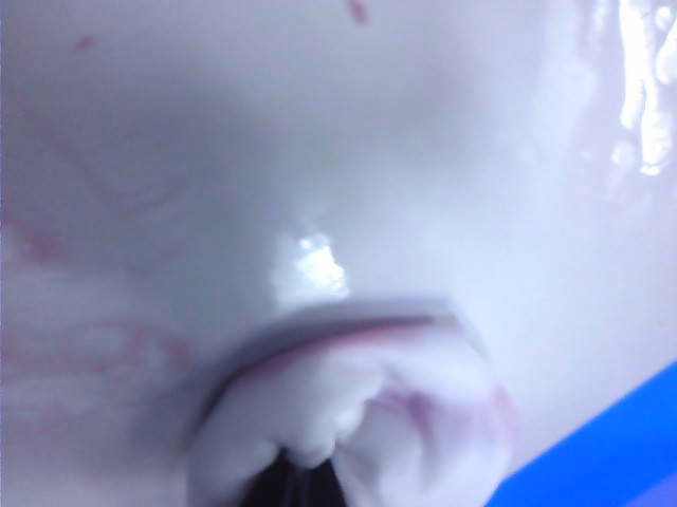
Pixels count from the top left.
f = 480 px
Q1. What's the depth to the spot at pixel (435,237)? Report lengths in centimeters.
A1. About 10.2 centimeters.

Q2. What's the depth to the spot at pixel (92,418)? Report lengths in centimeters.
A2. About 9.8 centimeters.

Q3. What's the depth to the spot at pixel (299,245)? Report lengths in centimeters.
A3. About 9.4 centimeters.

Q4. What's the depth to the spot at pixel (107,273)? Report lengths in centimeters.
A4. About 8.5 centimeters.

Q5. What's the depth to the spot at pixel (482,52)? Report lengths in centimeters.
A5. About 8.7 centimeters.

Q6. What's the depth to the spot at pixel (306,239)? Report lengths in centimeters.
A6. About 9.4 centimeters.

